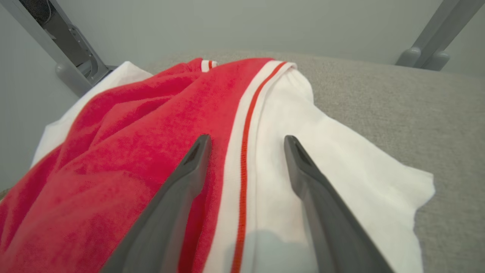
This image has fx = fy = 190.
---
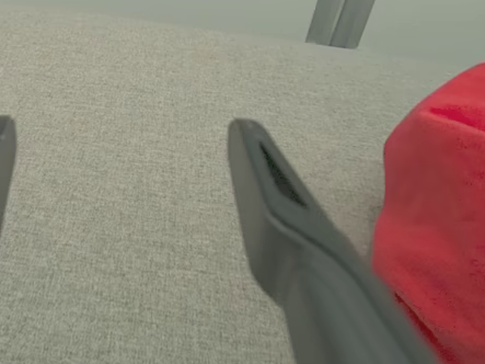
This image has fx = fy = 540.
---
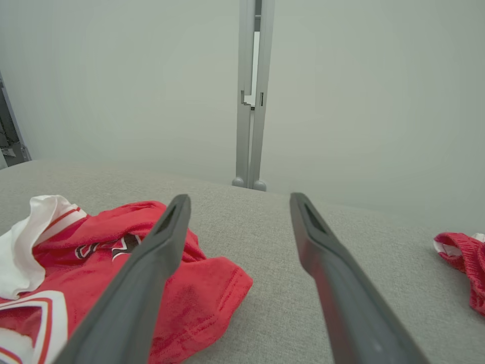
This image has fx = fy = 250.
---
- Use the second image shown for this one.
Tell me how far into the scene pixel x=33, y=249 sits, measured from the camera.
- It's roughly 23.5 centimetres from the lens.
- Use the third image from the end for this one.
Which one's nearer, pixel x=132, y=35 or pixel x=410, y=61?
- I'd say pixel x=410, y=61.
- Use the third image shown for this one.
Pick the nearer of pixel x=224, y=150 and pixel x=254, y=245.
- Should be pixel x=254, y=245.
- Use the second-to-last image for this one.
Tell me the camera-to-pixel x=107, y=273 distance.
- It's 23.6 centimetres away.
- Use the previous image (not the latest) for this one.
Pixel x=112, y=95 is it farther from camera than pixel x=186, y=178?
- Yes
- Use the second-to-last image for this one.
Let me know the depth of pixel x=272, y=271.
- Pixel x=272, y=271 sits about 8.8 centimetres away.
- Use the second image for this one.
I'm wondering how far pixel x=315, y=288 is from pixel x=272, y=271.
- Around 1.3 centimetres.
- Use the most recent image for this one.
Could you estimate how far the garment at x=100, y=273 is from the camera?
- Roughly 20.3 centimetres.
